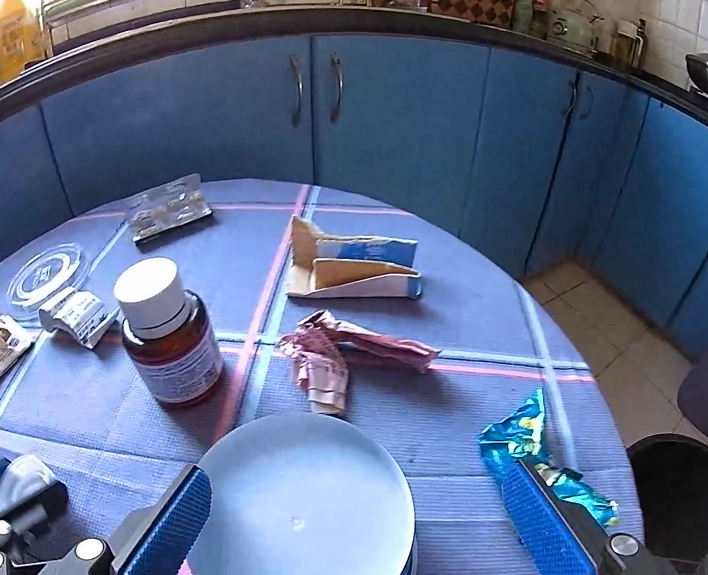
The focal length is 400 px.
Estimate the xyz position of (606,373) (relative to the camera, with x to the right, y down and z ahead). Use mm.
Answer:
(741, 222, 969)

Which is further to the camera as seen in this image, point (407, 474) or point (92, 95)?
point (92, 95)

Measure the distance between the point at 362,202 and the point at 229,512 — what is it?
11.22 inches

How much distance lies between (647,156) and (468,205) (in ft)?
2.394

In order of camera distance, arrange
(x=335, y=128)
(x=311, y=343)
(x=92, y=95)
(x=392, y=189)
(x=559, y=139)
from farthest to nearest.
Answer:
(x=559, y=139)
(x=392, y=189)
(x=335, y=128)
(x=92, y=95)
(x=311, y=343)

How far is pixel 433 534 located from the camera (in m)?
0.135

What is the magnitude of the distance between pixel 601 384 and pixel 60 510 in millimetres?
1178

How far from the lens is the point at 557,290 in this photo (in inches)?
49.12

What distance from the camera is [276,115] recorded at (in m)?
0.532

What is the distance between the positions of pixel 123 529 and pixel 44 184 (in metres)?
0.515

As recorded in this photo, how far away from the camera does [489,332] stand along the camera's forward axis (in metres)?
0.225

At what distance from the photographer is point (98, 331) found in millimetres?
206

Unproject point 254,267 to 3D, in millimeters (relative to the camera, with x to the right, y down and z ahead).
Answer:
(-69, -15, 270)

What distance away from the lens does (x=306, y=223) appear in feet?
0.803

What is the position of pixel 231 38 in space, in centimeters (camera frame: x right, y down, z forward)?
(-15.7, -33.7, 43.1)

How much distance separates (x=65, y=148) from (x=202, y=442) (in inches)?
17.73

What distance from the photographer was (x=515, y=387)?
19.4 centimetres

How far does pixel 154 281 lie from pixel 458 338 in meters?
0.163

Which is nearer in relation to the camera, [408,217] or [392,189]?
[408,217]

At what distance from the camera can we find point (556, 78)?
77.0 centimetres

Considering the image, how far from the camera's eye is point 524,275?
4.052 ft

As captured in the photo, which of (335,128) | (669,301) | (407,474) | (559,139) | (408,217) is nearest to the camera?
(407,474)

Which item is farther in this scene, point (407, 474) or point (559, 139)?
point (559, 139)
